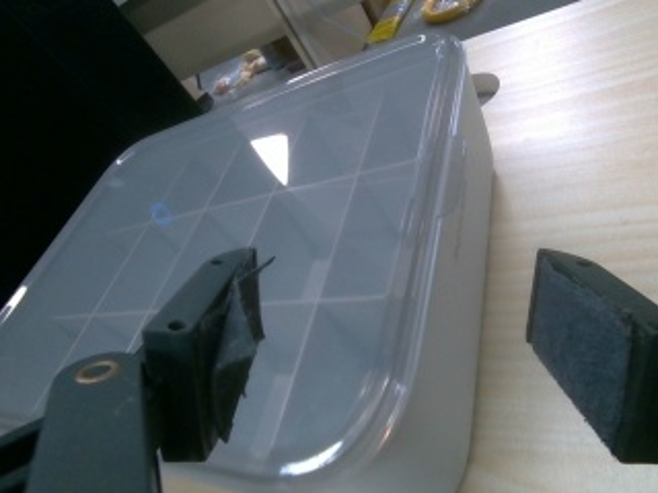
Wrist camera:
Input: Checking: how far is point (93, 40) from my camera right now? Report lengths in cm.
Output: Looks like 129.5 cm.
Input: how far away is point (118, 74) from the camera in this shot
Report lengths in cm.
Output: The depth is 133.9 cm.
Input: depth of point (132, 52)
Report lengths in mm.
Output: I'd estimate 1324 mm.
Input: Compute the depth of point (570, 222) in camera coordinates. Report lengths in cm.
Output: That's 22.9 cm.
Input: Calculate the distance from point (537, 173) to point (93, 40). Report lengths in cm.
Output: Approximately 141.1 cm.
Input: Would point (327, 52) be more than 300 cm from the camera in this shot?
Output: No.
